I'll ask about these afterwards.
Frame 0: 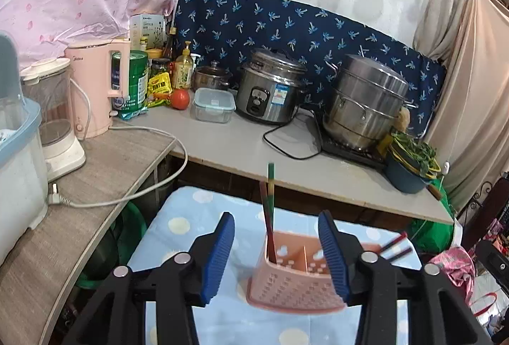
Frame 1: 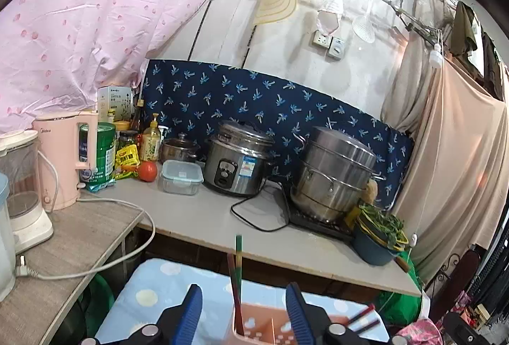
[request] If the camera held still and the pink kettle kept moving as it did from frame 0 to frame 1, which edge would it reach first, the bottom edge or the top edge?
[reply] the bottom edge
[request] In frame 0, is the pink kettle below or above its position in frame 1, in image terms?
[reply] above
